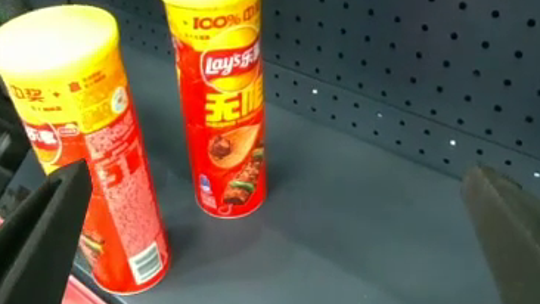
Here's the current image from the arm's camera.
Quick one: depth of the spot at (531, 56)?
A) 0.749 m
B) 0.387 m
C) 0.200 m
Answer: B
Quick one: depth of the spot at (238, 258)?
A) 0.401 m
B) 0.739 m
Answer: A
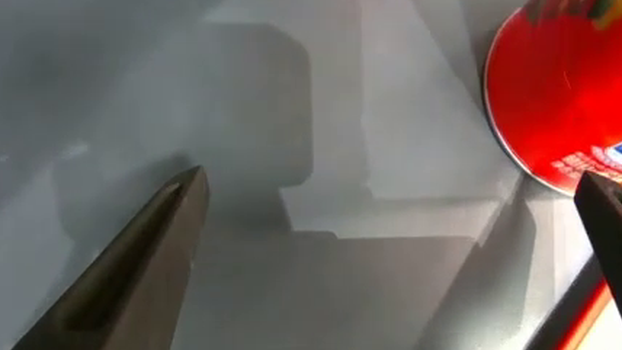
Quick one: depth of the spot at (427, 37)?
A) 0.154 m
B) 0.074 m
Answer: A
Quick one: depth of the spot at (127, 192)?
A) 0.146 m
B) 0.245 m
Answer: A
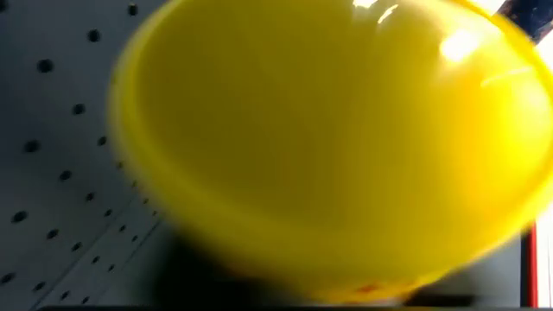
Quick one: depth of the spot at (20, 268)?
A) 0.035 m
B) 0.074 m
C) 0.154 m
Answer: C
Quick one: depth of the spot at (34, 225)?
A) 0.152 m
B) 0.306 m
Answer: A
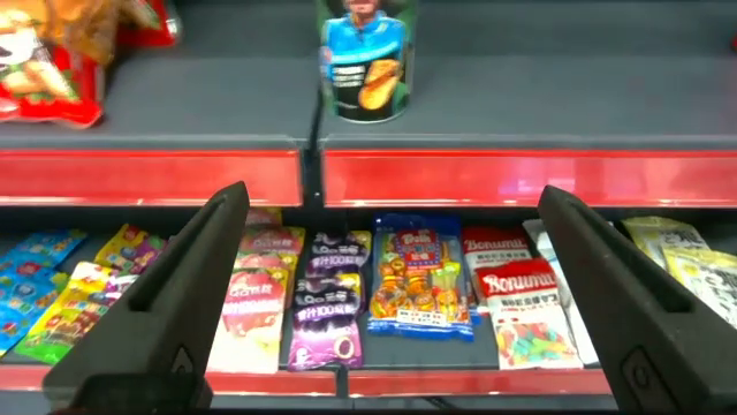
Quick one: depth of the spot at (301, 110)?
A) 0.296 m
B) 0.539 m
Answer: A
Quick one: depth of the spot at (76, 121)?
A) 0.148 m
B) 0.283 m
Answer: B
